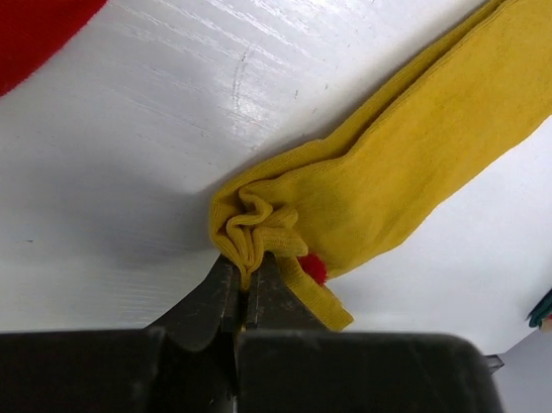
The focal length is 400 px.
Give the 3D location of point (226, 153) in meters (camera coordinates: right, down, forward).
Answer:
(-0.016, -0.017, 0.126)

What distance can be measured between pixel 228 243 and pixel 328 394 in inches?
4.17

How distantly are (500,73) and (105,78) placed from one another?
5.47 inches

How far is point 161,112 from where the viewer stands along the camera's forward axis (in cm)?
10.7

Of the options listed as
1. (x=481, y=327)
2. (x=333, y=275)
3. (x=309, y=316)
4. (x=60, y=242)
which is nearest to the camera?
(x=309, y=316)

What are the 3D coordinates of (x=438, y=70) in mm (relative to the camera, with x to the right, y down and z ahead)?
(54, -46, 134)

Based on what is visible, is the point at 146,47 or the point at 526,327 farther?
the point at 526,327

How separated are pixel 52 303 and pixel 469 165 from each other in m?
0.179

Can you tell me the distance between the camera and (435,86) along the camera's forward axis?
138 millimetres

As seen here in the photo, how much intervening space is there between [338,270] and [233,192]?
73 millimetres

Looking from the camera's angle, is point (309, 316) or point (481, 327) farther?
point (481, 327)

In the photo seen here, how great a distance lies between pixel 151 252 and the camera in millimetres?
141

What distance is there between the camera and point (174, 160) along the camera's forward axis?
0.119m

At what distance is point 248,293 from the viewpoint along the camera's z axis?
0.101 meters

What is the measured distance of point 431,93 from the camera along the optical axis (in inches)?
5.50

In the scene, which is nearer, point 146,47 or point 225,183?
point 146,47

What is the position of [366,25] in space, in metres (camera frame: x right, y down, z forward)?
(0.026, -0.053, 0.117)

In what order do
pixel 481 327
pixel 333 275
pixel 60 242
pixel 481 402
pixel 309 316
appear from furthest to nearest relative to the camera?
pixel 481 327 → pixel 333 275 → pixel 60 242 → pixel 309 316 → pixel 481 402

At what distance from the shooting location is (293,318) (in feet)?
0.267

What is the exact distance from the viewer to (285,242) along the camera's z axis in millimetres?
141

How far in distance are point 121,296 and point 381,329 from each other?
21.7 cm

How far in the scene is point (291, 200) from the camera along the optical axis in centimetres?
14.2

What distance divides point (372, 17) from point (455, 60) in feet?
0.126
